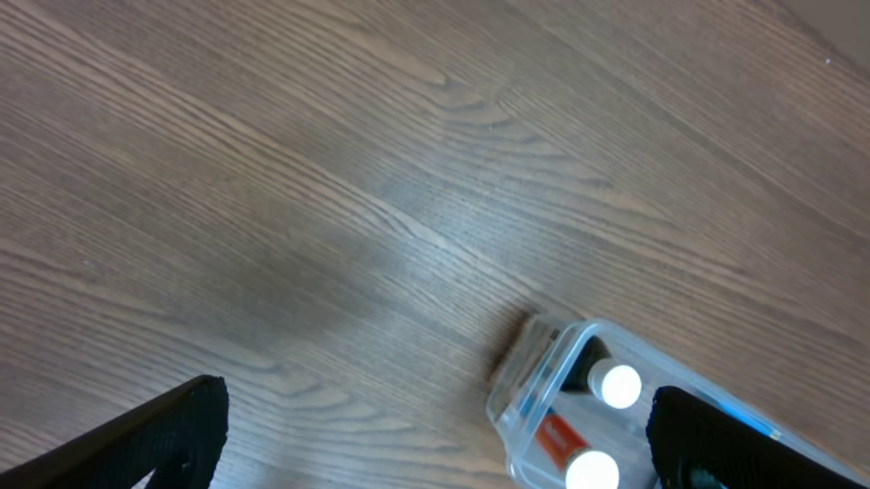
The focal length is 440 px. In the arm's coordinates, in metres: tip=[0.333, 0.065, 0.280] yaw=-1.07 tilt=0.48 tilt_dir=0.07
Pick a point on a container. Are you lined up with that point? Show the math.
Container: at (530, 398)
Going straight down, the gripper lands at: (363, 277)
Error right in the image ≈ 0.122 m
Error up in the image ≈ -0.085 m
Image right, in the arm's axes = (cos(yaw), sin(yaw)) = (cos(-1.07), sin(-1.07)) = (0.480, -0.877)
Image up, in the arm's axes = (-sin(yaw), cos(yaw)) = (0.877, 0.480)
Move = error right × image right + error up × image up = 0.122 × (0.480, -0.877) + (-0.085) × (0.877, 0.480) = (-0.016, -0.148) m
Goal = tip + move = (0.333, 0.065) + (-0.016, -0.148) = (0.317, -0.083) m
Length of the move = √((-0.016)² + (-0.148)²) = 0.149 m
Lined up (within 0.02 m)? 0.149 ≥ 0.02, so no
